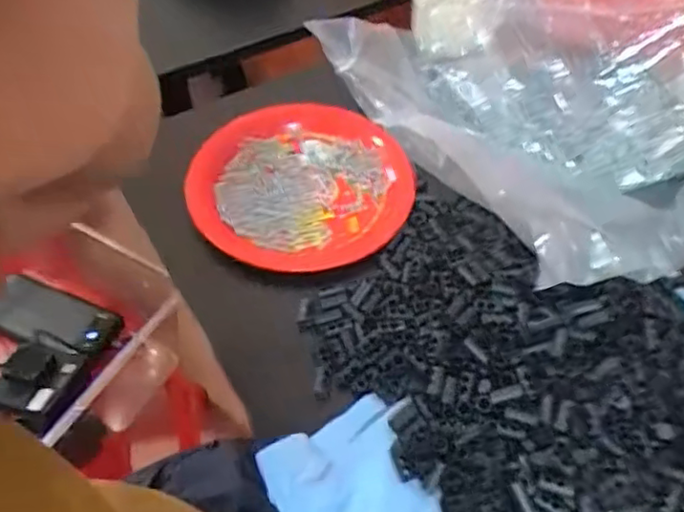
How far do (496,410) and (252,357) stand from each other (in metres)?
0.210

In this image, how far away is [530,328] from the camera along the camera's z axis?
0.384 meters

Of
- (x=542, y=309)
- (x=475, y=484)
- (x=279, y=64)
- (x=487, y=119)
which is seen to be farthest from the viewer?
(x=279, y=64)

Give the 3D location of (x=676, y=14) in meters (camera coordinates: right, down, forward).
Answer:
(0.246, -0.177, 0.461)

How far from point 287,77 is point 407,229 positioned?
9.99 inches

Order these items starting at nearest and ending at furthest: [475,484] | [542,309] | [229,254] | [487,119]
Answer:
[475,484] < [542,309] < [229,254] < [487,119]

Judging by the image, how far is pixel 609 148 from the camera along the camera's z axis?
48.5cm

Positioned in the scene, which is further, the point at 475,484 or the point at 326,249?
the point at 326,249

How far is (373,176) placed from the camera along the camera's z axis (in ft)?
1.636

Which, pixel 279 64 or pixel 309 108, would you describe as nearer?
pixel 309 108

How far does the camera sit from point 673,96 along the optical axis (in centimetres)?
47.0

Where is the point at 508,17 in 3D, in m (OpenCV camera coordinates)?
(0.130, -0.185, 0.487)

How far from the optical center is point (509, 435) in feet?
1.165

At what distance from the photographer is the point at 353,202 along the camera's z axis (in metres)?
0.489

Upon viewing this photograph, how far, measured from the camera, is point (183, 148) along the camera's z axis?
1.842 ft

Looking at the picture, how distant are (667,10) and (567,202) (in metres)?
0.156

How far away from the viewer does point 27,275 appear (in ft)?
2.520

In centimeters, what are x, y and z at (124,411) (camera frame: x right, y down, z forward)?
(-24.6, 17.6, 71.0)

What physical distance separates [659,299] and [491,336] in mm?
110

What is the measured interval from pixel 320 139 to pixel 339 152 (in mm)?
22

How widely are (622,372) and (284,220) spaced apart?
0.821 feet

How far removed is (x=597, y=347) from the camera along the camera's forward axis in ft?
1.237

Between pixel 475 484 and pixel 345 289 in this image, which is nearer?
pixel 475 484
